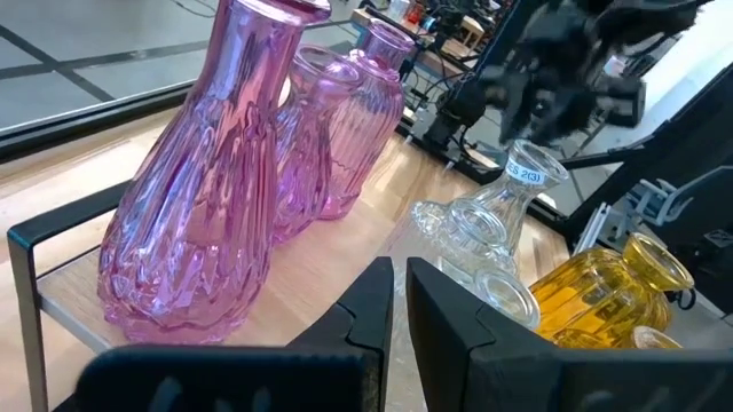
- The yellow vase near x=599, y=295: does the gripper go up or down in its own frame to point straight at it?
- down
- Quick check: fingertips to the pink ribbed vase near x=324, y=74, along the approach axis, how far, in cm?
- 8.9 centimetres
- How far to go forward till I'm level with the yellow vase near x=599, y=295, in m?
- 0.072 metres
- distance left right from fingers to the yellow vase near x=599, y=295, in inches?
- 4.4 inches to the right
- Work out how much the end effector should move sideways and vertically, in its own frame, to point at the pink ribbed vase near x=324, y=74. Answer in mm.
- 31 millimetres to the left; 55 millimetres up
